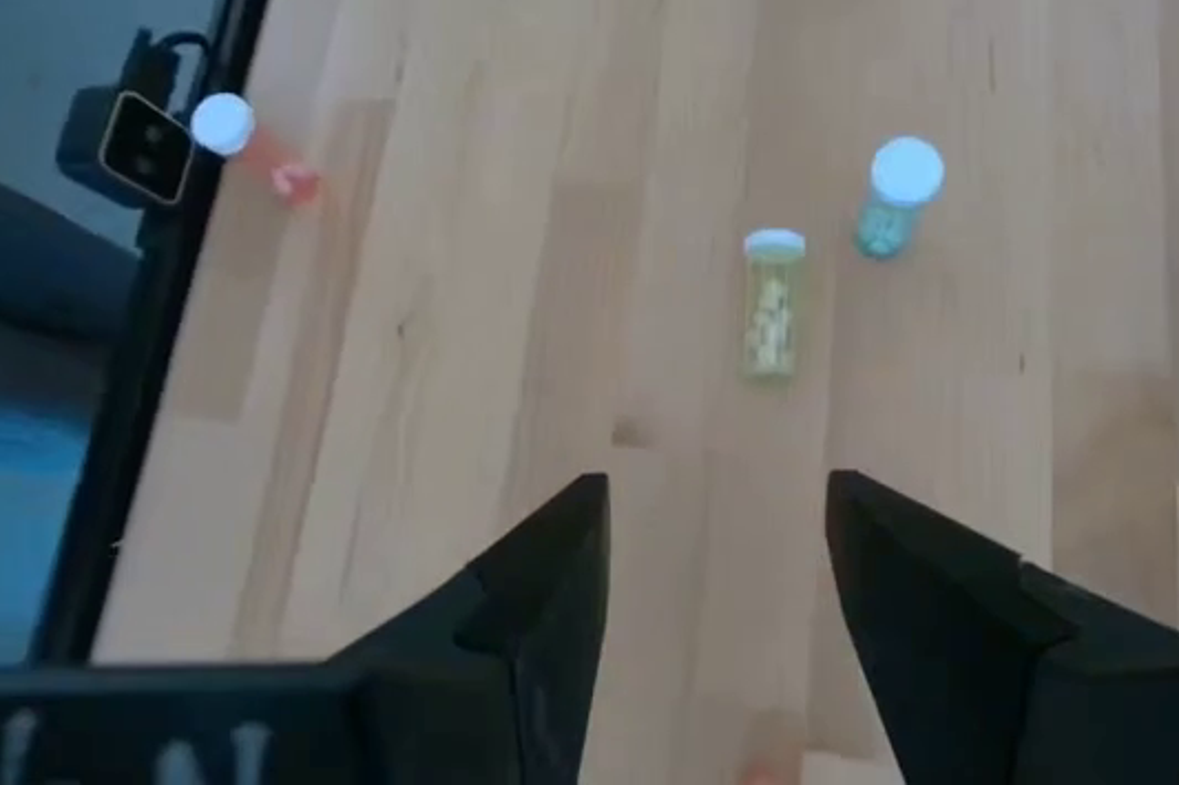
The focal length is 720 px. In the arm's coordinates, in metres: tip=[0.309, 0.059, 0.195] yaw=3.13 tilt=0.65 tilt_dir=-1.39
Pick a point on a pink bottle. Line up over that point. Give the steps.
Pink bottle: at (228, 133)
Spot straight below the gripper: (761, 561)
Gap right in the picture ≈ -0.228 m
Gap up in the picture ≈ 0.184 m
Picture right, in the arm's axes = (cos(yaw), sin(yaw)) = (cos(3.13), sin(3.13)) = (-1.000, 0.012)
Picture up, in the arm's axes = (-sin(yaw), cos(yaw)) = (-0.012, -1.000)
Move = gap right × picture right + gap up × picture up = -0.228 × (-1.000, 0.012) + 0.184 × (-0.012, -1.000) = (0.226, -0.187) m
Goal = tip + move = (0.309, 0.059) + (0.226, -0.187) = (0.535, -0.128) m
Distance to move = √(0.226² + (-0.187)²) = 0.293 m
Lined up before moving (within 0.02 m)? 0.293 ≥ 0.02, so no
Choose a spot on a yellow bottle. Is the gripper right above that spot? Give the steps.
Yellow bottle: at (775, 246)
Spot straight below the gripper: (761, 561)
Gap right in the picture ≈ 0.011 m
Gap up in the picture ≈ 0.133 m
Picture right, in the arm's axes = (cos(yaw), sin(yaw)) = (cos(3.13), sin(3.13)) = (-1.000, 0.012)
Picture up, in the arm's axes = (-sin(yaw), cos(yaw)) = (-0.012, -1.000)
Move = gap right × picture right + gap up × picture up = 0.011 × (-1.000, 0.012) + 0.133 × (-0.012, -1.000) = (-0.013, -0.133) m
Goal = tip + move = (0.309, 0.059) + (-0.013, -0.133) = (0.296, -0.074) m
Distance to move = √((-0.013)² + (-0.133)²) = 0.134 m
Lined up (within 0.02 m)? 0.134 ≥ 0.02, so no
